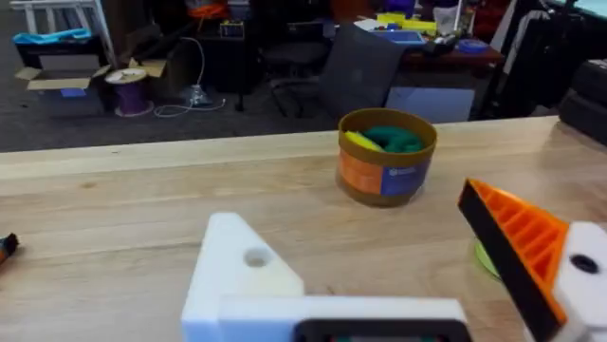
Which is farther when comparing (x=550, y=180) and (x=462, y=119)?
(x=462, y=119)

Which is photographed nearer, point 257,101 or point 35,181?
point 35,181

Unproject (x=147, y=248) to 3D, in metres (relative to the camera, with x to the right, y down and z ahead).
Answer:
(-0.193, 0.093, 0.434)

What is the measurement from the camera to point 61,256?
16.66 inches

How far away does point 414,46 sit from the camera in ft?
4.633

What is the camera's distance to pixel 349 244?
17.37 inches

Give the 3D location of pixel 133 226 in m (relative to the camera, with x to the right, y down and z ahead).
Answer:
(-0.226, 0.070, 0.466)

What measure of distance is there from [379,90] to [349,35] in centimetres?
33.4

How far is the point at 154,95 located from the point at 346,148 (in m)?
2.868

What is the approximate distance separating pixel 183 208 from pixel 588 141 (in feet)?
2.454

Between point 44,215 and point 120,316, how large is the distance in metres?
0.232

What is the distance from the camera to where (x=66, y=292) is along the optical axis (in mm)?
381

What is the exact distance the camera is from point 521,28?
222.8cm

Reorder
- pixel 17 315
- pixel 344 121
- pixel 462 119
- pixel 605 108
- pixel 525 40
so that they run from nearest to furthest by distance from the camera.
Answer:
pixel 17 315 < pixel 344 121 < pixel 605 108 < pixel 462 119 < pixel 525 40

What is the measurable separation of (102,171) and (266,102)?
247.6 centimetres

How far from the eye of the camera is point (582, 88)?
677 mm

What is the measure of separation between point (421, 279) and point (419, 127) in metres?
0.232

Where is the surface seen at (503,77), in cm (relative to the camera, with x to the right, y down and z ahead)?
(153.2, -73.3, 261.4)

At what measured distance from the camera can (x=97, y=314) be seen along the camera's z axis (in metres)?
0.359

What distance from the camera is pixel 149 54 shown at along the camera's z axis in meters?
2.856

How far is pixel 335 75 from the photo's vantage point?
1516 millimetres

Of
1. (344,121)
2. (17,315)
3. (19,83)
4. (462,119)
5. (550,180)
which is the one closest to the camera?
(17,315)

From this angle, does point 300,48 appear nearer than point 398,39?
No
